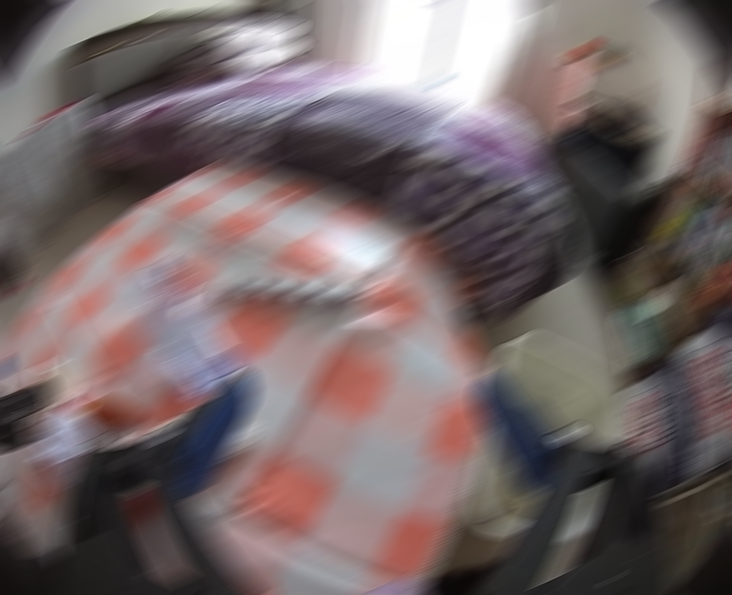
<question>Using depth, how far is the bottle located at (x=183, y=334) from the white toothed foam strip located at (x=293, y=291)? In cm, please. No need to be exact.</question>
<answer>~12 centimetres.</answer>
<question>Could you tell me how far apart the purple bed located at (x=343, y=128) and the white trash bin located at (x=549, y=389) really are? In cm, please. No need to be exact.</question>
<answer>~53 centimetres.</answer>
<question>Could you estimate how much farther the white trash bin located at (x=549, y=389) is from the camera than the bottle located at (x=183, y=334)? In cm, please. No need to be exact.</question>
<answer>~13 centimetres.</answer>
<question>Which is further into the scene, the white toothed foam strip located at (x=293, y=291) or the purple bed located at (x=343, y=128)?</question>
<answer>The purple bed.</answer>
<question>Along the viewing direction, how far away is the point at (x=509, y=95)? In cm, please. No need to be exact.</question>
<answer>~152 centimetres.</answer>
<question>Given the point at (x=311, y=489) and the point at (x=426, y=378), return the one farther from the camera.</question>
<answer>The point at (x=426, y=378).</answer>
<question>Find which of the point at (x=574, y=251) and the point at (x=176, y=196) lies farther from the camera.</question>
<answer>The point at (x=574, y=251).</answer>
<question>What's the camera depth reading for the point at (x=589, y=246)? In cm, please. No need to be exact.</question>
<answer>~89 centimetres.</answer>
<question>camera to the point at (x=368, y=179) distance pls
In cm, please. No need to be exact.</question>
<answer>~43 centimetres.</answer>
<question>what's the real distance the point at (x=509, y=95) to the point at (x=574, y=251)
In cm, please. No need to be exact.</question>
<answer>~143 centimetres.</answer>
